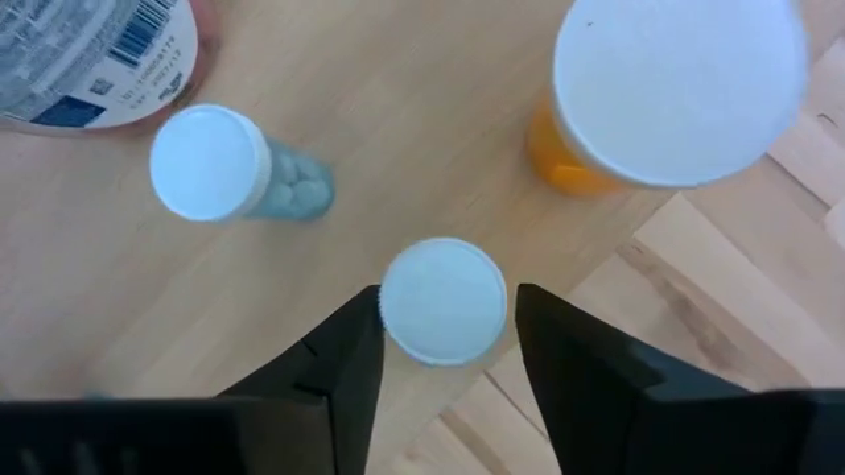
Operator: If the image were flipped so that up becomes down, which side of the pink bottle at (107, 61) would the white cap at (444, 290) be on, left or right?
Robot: right
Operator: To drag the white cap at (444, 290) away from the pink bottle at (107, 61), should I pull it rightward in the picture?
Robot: yes
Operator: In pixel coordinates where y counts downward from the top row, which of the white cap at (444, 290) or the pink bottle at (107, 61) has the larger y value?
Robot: the white cap
